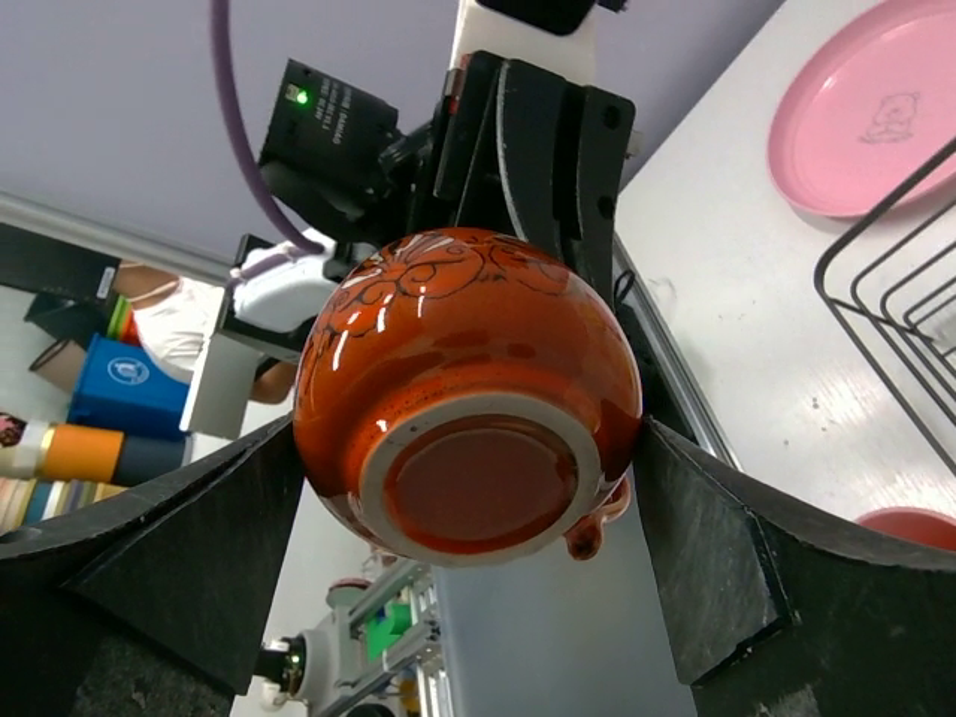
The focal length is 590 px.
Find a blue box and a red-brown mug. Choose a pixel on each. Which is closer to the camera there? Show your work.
Blue box: pixel (124, 395), depth ~ 256.4 cm
Red-brown mug: pixel (466, 418), depth ~ 11.6 cm
Comparison: 11.6 < 256.4
Closer to the camera: red-brown mug
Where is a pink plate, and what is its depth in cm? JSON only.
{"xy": [868, 111], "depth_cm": 50.5}
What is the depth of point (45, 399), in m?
2.603
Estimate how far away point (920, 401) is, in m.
0.420
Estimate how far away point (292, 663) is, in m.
1.015
